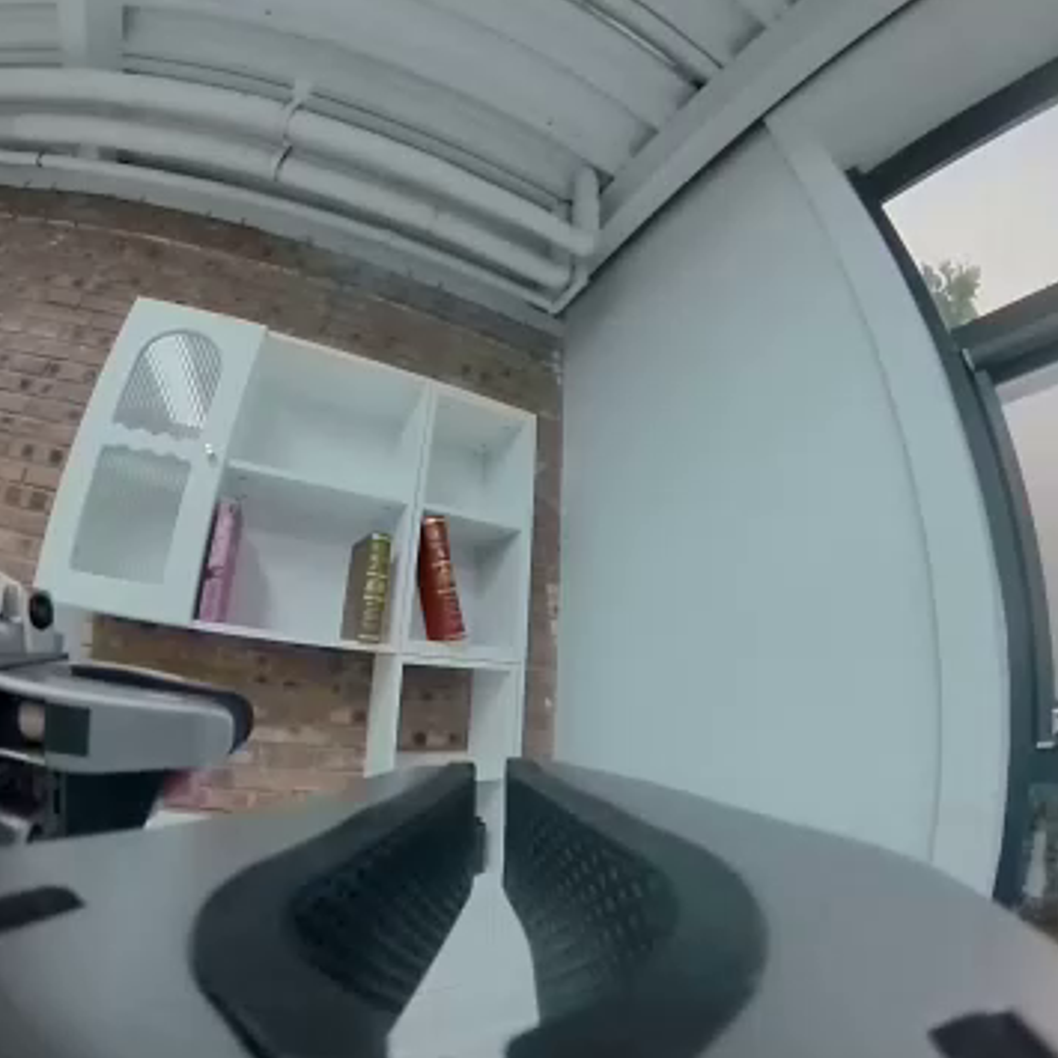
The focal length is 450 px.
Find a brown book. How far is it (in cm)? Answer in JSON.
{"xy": [368, 582], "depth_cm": 87.6}
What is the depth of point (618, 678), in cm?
117.3
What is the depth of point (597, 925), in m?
0.070
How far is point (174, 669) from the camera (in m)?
0.915
